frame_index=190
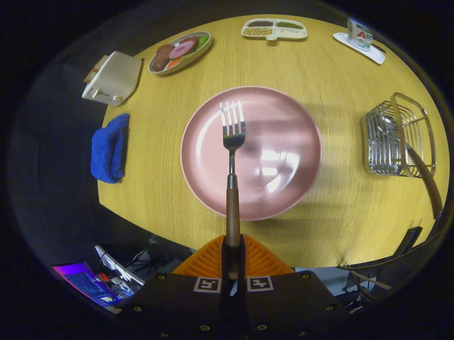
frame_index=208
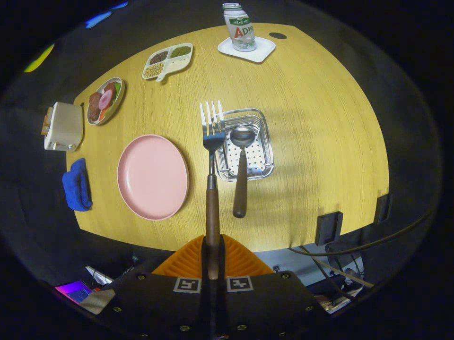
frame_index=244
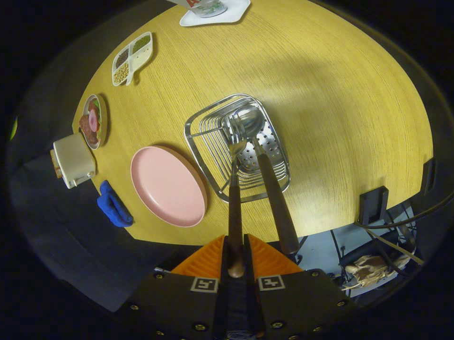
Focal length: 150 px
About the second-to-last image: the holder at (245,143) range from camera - 0.26 m
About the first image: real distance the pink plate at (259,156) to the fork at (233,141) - 0.06 m
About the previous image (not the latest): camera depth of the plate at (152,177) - 0.32 m
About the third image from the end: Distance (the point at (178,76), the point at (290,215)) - 0.42 m
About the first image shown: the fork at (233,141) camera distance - 0.16 m
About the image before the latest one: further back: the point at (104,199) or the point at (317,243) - the point at (104,199)
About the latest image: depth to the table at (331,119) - 0.16 m
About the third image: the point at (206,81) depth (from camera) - 0.21 m
